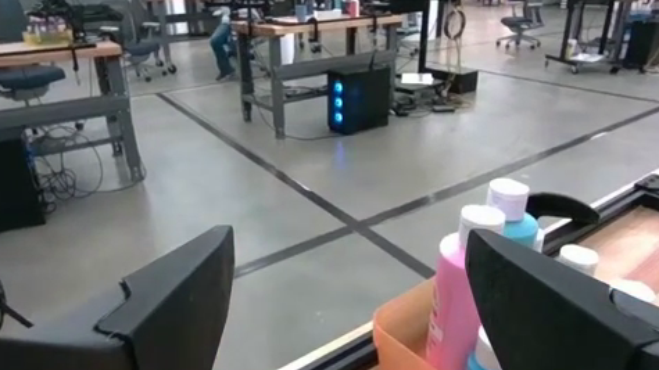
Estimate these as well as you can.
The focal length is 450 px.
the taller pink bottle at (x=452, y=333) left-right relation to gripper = right
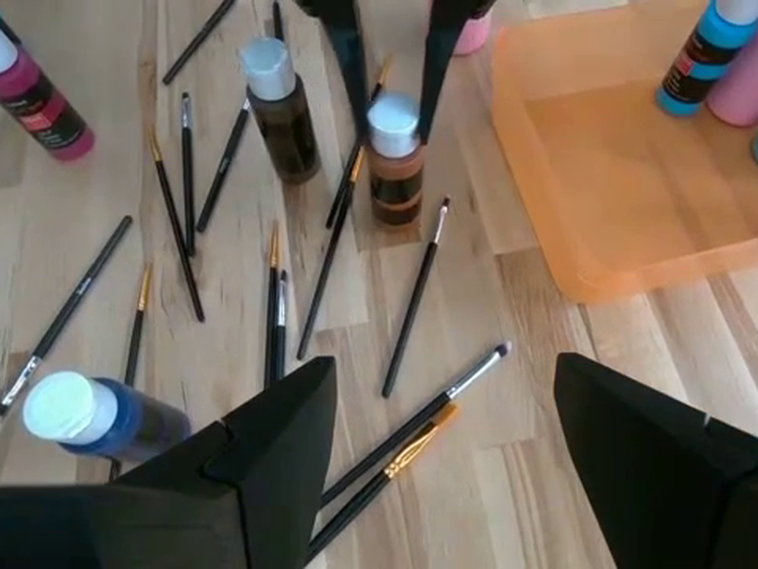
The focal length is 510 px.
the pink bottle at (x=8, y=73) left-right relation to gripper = left
